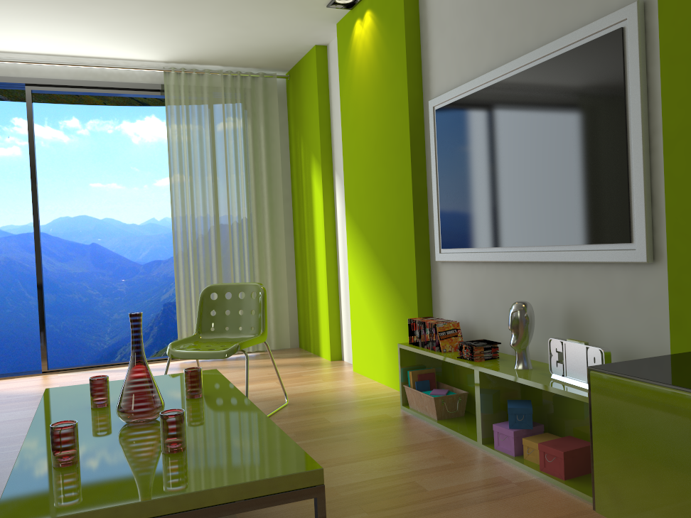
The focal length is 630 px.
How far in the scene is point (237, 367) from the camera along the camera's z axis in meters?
5.23

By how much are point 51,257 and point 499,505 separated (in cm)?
1040

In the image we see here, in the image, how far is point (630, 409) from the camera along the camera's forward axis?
1.61 meters

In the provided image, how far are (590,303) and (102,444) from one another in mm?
1915

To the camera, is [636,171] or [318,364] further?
[318,364]

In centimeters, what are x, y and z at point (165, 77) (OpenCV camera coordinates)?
(-158, -159, 555)

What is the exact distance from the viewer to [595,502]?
1.74m

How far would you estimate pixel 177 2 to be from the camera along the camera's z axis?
4.22 meters

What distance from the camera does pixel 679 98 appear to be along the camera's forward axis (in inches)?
79.6

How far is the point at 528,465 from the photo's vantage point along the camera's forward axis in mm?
2572

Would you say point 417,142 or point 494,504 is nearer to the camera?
point 494,504

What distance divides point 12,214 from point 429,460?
10072mm

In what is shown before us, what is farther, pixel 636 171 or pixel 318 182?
pixel 318 182

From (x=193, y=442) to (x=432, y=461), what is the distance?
116cm

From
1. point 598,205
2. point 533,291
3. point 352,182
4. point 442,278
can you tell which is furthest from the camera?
point 352,182

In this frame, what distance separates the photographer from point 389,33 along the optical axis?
394cm

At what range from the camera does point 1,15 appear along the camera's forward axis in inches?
170

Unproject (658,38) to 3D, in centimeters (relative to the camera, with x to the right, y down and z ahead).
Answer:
(110, -77, 220)

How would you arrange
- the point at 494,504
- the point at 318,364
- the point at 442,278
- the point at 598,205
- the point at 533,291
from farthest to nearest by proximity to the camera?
the point at 318,364, the point at 442,278, the point at 533,291, the point at 598,205, the point at 494,504

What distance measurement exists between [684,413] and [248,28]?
166 inches

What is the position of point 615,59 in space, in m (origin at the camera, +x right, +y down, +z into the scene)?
(1.01, -0.74, 2.35)

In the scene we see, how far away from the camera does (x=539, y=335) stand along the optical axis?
2891 millimetres

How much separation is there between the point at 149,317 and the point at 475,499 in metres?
10.0
